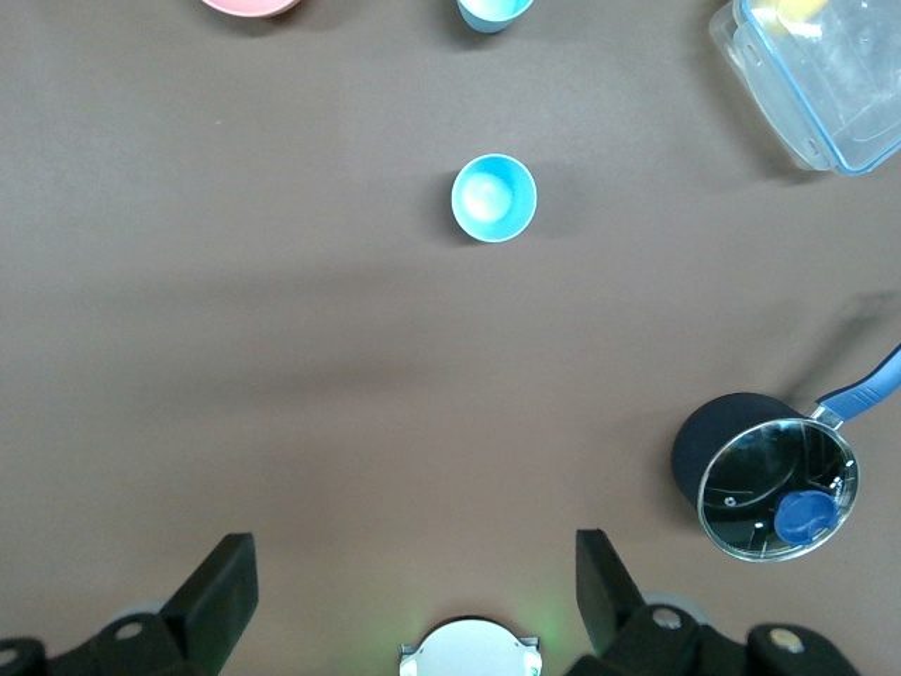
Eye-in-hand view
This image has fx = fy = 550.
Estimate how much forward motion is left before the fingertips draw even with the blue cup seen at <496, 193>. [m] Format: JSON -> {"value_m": 0.41}
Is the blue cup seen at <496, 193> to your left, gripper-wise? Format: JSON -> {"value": false}
